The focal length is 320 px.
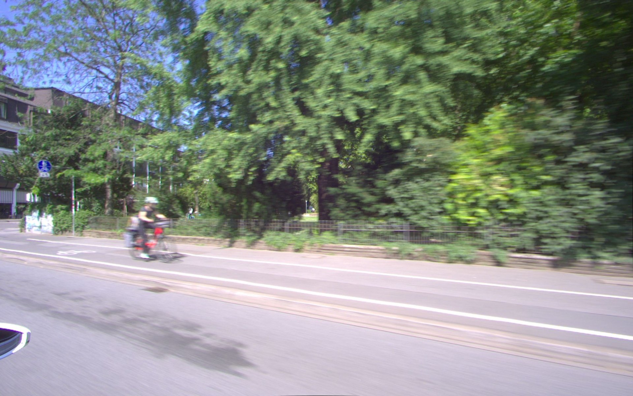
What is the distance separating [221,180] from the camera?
1300 cm

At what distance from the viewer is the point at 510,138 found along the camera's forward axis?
798 centimetres

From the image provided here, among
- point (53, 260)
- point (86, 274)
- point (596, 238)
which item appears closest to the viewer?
point (596, 238)

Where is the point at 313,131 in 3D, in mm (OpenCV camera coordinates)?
(-96, -1976, 9184)

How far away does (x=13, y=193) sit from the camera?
41.3m

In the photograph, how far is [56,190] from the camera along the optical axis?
18799 millimetres

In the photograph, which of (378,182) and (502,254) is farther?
(378,182)

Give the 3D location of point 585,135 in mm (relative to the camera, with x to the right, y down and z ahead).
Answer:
(6170, -1505, 7432)

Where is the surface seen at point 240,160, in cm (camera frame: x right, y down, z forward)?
(-218, -119, 927)

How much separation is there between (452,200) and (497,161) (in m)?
1.40

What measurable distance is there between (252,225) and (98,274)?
5111mm

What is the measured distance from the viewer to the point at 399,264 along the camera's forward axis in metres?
8.38

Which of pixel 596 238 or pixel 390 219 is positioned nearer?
pixel 596 238

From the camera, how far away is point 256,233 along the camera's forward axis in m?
13.8

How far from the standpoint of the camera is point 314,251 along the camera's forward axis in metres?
10.2

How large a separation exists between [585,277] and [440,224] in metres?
3.12

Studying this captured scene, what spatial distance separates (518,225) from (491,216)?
60 centimetres

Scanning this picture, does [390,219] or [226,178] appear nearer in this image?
[390,219]

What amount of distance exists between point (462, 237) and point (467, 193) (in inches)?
44.1

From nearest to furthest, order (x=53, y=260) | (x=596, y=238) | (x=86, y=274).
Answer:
(x=596, y=238), (x=86, y=274), (x=53, y=260)

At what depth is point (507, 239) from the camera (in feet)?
25.5

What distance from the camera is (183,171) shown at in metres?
14.1

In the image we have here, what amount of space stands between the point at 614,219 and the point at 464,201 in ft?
9.69
